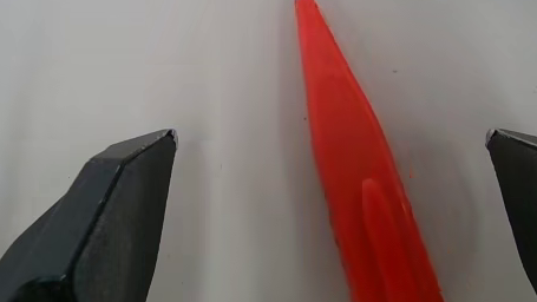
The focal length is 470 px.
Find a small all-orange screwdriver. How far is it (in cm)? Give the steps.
Pixel: (355, 158)
Edges: (325, 198), (398, 172)
Apparent size = sqrt((398 - 325)^2 + (198 - 172)^2) = 77 px
True size: about 1.7 cm
Distance from the camera = focal length * true size / apparent size = 470 * 1.7 / 77 = 10.4 cm
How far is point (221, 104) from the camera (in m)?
0.122
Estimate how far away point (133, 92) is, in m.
0.126
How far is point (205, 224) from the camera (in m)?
0.107
